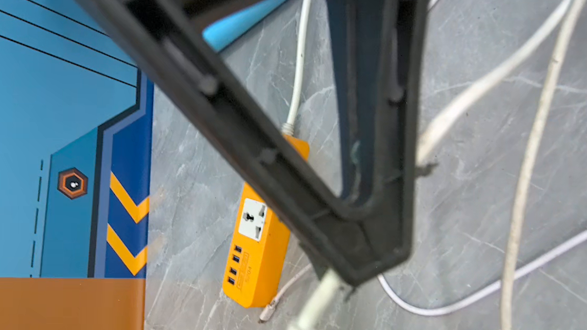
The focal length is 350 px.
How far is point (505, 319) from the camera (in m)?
0.205
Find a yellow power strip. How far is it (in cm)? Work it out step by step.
Location: (260, 241)
Edges: (231, 242), (285, 253)
Size in pixels = √((285 − 231)² + (253 − 242)²) = 55 px
Physical size ≈ 5.6 cm
Depth = focal length × physical size / size in pixels = 350 × 5.6 / 55 = 35.6 cm
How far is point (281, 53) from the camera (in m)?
0.389
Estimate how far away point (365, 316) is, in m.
0.279
